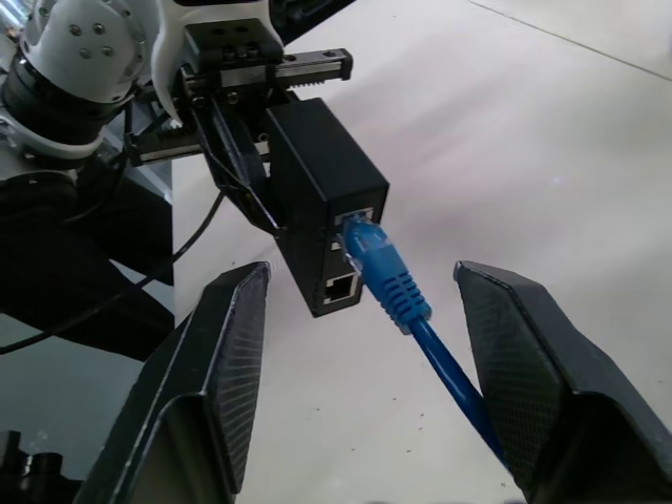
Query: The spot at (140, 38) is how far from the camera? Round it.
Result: It's 8 inches away.
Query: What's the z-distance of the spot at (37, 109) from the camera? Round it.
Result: About 9 inches.
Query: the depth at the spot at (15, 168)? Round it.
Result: That's 9 inches.
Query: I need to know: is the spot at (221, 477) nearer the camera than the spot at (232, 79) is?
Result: yes
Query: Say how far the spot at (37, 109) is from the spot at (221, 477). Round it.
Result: The distance is about 9 inches.
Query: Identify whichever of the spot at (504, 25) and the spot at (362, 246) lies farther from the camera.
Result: It's the spot at (504, 25).
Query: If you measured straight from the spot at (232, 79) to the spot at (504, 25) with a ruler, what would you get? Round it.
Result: Best guess: 13 inches.
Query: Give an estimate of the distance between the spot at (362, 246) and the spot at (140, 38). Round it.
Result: Approximately 7 inches.
